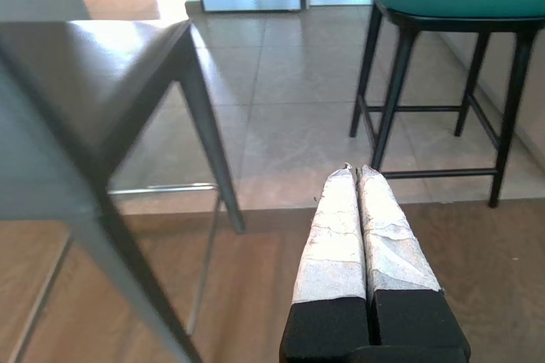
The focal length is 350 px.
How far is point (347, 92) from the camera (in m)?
1.560
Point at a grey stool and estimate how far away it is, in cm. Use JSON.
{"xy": [77, 77], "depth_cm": 43.7}
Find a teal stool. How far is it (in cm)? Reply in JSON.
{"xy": [484, 16], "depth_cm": 67.1}
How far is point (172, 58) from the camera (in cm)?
51.3
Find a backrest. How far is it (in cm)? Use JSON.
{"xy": [36, 163], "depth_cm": 28.1}
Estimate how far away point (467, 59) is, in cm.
168.9
